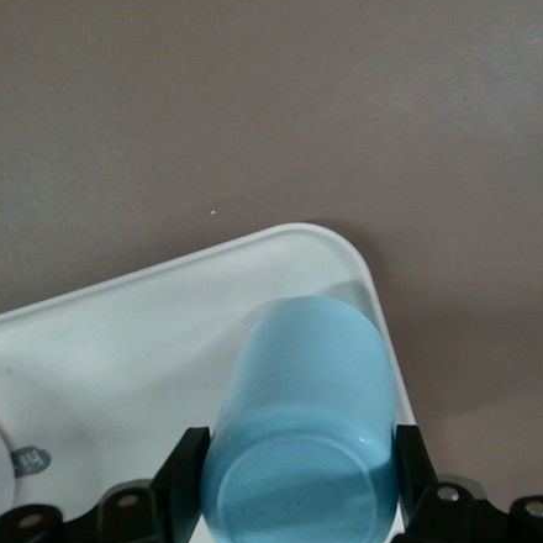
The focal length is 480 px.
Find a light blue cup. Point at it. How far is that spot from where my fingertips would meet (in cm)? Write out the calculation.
Where the fingertips would meet: pixel (303, 447), depth ≈ 16.4 cm
Light blue cup: pixel (300, 484), depth ≈ 12.8 cm
Forward = object depth - fingertip depth = 12.8 - 16.4 = -3.6 cm
Right of the fingertips ≈ 0.1 cm
Down from the fingertips ≈ -0.4 cm
Straight-line distance = √(forward² + right² + down²) = √((-3.6)² + 0.1² + (-0.4)²) = 3.6 cm
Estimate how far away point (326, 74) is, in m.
0.214
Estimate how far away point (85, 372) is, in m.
0.239
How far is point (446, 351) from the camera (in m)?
0.238
